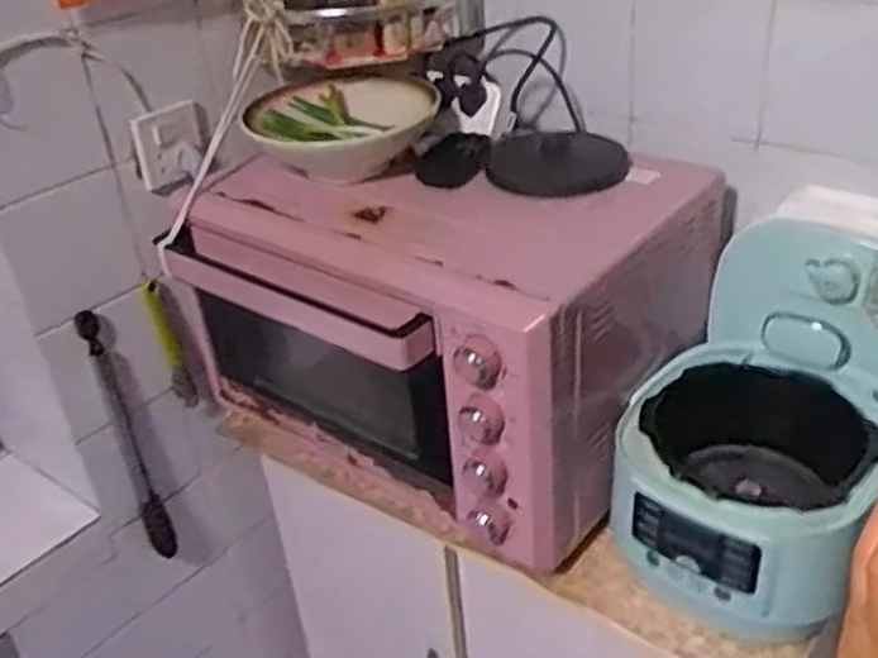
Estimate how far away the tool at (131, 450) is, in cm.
113.5
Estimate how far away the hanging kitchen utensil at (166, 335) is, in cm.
111.1
